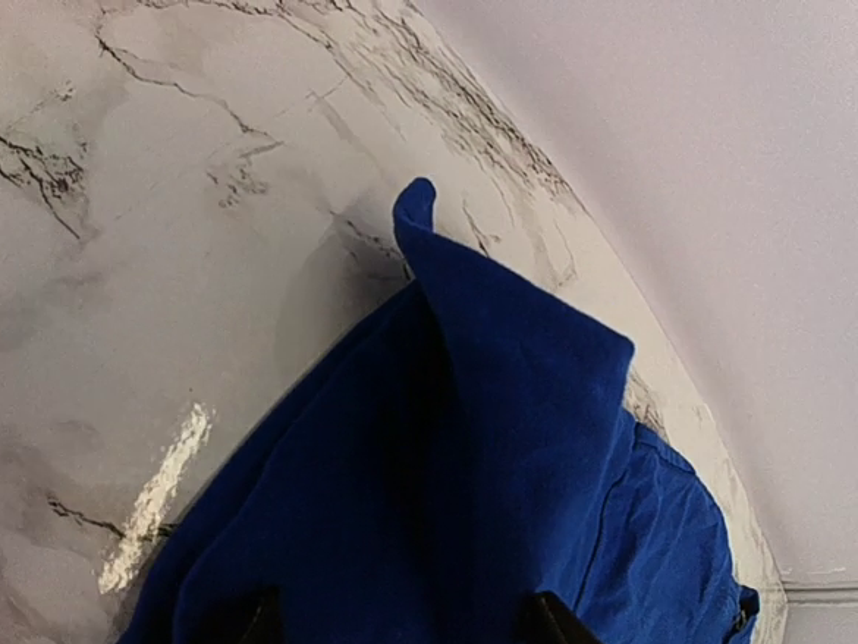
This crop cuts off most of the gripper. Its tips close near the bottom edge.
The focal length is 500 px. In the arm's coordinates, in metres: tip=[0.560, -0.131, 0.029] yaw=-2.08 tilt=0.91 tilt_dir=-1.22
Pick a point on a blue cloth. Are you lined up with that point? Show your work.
Blue cloth: at (527, 480)
Where the gripper would land if lowered vertically: (351, 601)
Error right in the image ≈ 0.025 m
Error up in the image ≈ 0.029 m
Image right, in the arm's axes = (cos(yaw), sin(yaw)) = (cos(-2.08), sin(-2.08)) = (-0.487, -0.873)
Image up, in the arm's axes = (-sin(yaw), cos(yaw)) = (0.873, -0.487)
Move = error right × image right + error up × image up = 0.025 × (-0.487, -0.873) + 0.029 × (0.873, -0.487) = (0.013, -0.036) m
Goal = tip + move = (0.560, -0.131) + (0.013, -0.036) = (0.573, -0.167) m
Length of the move = √(0.013² + (-0.036)²) = 0.038 m
Lined up (within 0.02 m)? 0.038 ≥ 0.02, so no
